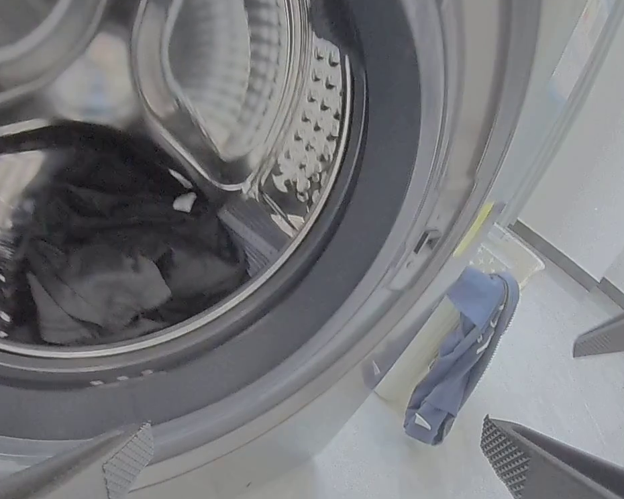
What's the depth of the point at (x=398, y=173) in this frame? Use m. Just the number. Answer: 0.189
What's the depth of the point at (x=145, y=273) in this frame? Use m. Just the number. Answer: 0.292
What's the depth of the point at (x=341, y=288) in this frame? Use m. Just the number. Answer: 0.241
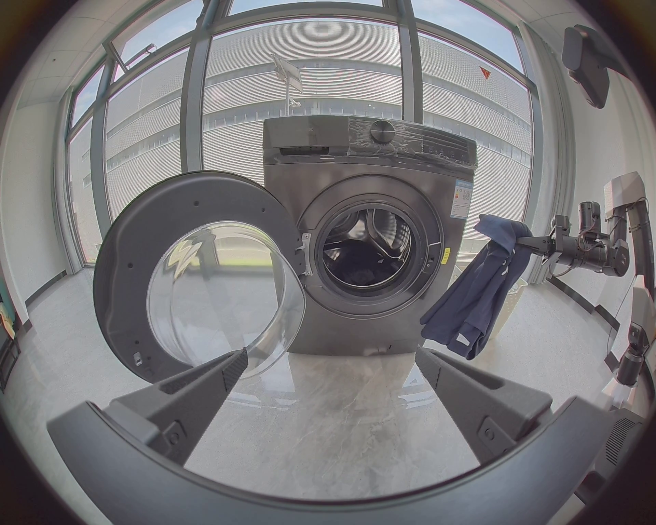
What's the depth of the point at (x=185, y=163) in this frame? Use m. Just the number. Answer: 0.886
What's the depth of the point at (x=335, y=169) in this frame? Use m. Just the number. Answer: 0.399
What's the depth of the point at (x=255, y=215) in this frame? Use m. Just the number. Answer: 0.312
